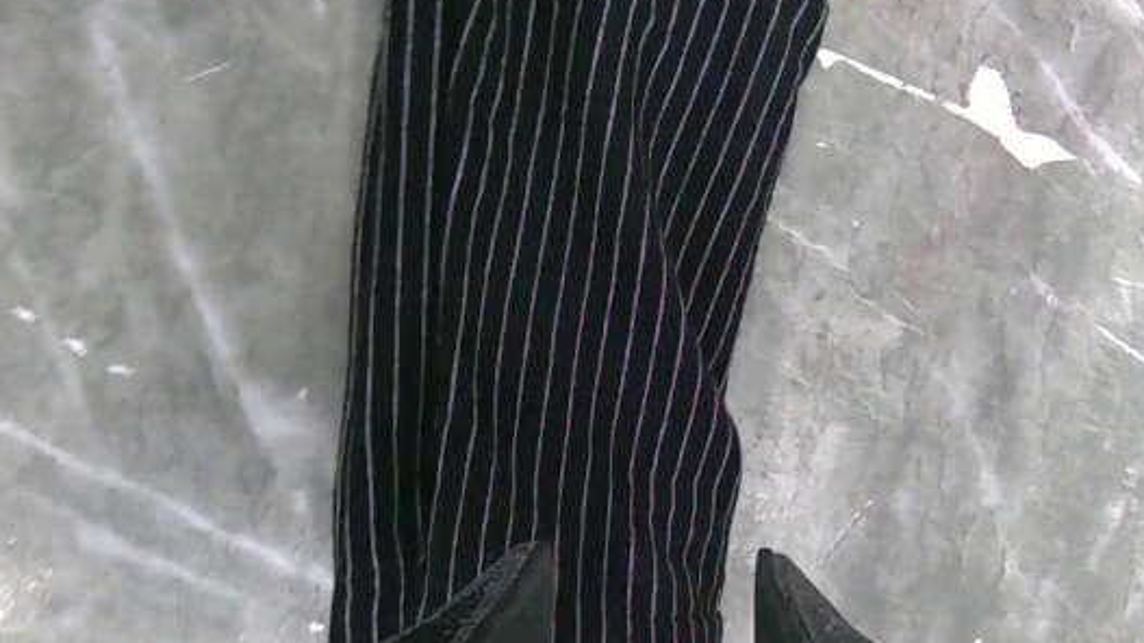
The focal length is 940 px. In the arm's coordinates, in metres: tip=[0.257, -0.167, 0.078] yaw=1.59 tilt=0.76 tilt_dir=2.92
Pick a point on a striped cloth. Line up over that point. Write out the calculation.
Striped cloth: pixel (595, 57)
Spot straight below the gripper: (611, 504)
Gap right in the image ≈ -0.002 m
Gap up in the image ≈ 0.092 m
Image right, in the arm's axes = (cos(yaw), sin(yaw)) = (cos(1.59), sin(1.59)) = (-0.019, 1.000)
Image up, in the arm's axes = (-sin(yaw), cos(yaw)) = (-1.000, -0.019)
Move = gap right * image right + gap up * image up = -0.002 * (-0.019, 1.000) + 0.092 * (-1.000, -0.019) = (-0.092, -0.004) m
Goal = tip + move = (0.257, -0.167) + (-0.092, -0.004) = (0.165, -0.171) m
Length of the move = sqrt((-0.092)^2 + (-0.004)^2) = 0.092 m
Lined up before moving (within 0.02 m)? 0.092 >= 0.02, so no
